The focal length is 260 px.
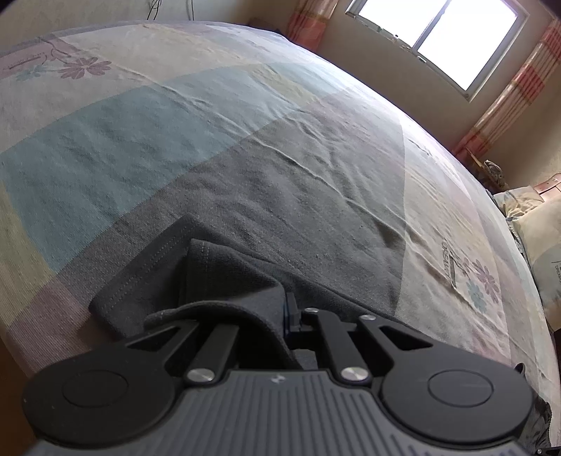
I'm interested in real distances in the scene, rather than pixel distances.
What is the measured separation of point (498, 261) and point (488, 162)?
150.3 centimetres

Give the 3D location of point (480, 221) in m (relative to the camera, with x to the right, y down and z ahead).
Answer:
(0.625, -0.046, 0.627)

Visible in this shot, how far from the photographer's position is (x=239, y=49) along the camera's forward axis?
0.579 meters

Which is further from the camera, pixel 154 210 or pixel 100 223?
pixel 154 210

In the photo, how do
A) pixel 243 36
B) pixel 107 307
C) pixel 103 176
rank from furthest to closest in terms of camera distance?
pixel 243 36, pixel 103 176, pixel 107 307

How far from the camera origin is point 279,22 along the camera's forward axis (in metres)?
1.869

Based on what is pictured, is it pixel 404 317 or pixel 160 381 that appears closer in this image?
pixel 160 381

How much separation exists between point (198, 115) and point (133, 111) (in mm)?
83

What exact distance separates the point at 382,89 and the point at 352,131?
2.093 meters

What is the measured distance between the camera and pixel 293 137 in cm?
35.1

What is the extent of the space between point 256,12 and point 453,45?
1885 millimetres

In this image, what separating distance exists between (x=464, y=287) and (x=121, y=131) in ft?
1.703

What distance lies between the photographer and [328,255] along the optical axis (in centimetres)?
23.6

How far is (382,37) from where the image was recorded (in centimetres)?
172.6

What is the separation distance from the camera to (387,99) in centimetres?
205.8

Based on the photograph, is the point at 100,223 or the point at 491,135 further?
the point at 491,135

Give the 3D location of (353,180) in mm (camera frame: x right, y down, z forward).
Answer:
(106, -79, 350)

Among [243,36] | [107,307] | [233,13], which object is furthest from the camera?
[233,13]

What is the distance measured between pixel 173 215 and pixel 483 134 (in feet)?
8.612

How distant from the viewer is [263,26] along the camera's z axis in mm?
1847

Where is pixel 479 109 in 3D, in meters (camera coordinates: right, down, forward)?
(1.903, -1.199, 1.690)

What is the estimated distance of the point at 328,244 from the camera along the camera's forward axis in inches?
9.64

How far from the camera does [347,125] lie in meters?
0.496
